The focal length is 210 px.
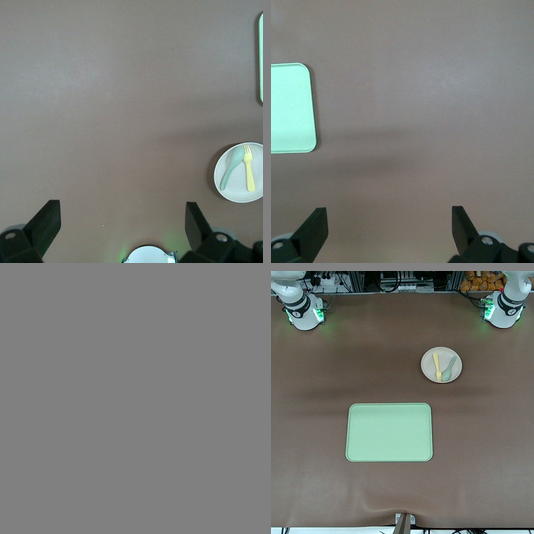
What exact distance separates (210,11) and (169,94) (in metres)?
0.246

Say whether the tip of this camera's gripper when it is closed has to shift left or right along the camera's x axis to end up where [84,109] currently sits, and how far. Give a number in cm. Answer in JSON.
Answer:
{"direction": "left", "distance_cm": 13.3}

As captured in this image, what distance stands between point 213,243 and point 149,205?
62.1cm

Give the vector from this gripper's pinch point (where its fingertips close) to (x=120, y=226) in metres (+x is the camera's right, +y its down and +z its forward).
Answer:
(-0.031, 0.254, 0.545)

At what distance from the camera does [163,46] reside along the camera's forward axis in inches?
23.33

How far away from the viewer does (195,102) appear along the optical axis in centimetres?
62.4

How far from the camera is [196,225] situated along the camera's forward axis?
11.9 centimetres

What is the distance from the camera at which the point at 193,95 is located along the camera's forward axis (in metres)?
0.619

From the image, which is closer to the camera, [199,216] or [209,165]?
[199,216]

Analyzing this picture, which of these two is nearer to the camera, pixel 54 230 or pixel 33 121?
pixel 54 230

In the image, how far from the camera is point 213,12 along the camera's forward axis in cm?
57.3

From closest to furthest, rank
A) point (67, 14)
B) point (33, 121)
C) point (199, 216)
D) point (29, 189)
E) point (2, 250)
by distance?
point (2, 250) → point (199, 216) → point (67, 14) → point (33, 121) → point (29, 189)

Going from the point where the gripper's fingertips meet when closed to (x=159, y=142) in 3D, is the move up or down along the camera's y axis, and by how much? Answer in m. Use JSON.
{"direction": "up", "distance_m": 0.030}

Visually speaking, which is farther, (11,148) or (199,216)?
(11,148)

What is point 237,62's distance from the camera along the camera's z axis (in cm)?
59.9

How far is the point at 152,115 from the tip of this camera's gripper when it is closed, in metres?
0.487

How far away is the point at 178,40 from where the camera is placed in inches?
23.17

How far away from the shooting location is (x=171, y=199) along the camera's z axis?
2.254 feet

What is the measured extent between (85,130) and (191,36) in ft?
1.328

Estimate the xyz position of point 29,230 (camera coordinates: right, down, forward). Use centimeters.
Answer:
(-5.6, 5.4, 11.7)

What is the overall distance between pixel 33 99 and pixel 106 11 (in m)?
0.321

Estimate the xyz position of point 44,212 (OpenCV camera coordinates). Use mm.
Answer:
(-54, 50, 132)

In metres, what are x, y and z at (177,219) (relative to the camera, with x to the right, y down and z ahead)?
(0.153, 0.295, 0.702)

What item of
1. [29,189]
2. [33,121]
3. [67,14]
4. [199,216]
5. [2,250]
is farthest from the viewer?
[29,189]

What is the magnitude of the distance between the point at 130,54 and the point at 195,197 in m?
0.491

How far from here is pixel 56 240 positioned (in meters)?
0.722

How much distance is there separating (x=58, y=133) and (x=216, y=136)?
1.570 ft
